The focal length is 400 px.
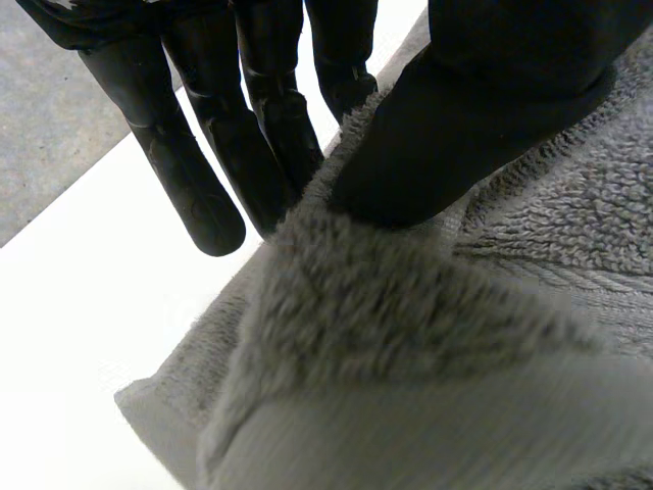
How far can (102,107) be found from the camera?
0.500 meters

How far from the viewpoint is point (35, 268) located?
0.372m

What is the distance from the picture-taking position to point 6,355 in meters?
0.290

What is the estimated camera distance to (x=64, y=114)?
0.472 meters

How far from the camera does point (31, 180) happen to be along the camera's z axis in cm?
46.1

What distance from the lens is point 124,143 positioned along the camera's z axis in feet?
1.644

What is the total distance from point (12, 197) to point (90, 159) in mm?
94

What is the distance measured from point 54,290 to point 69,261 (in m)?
0.032

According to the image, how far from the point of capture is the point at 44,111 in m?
0.458

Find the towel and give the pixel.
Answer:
[429,347]

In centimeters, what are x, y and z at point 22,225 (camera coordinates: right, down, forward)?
(-35.5, -2.7, 46.2)

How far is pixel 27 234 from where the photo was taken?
0.441 meters

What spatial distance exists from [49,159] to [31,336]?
26.7cm

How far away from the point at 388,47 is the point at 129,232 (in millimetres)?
275

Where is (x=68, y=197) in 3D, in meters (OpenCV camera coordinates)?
(-0.300, -0.059, 0.460)
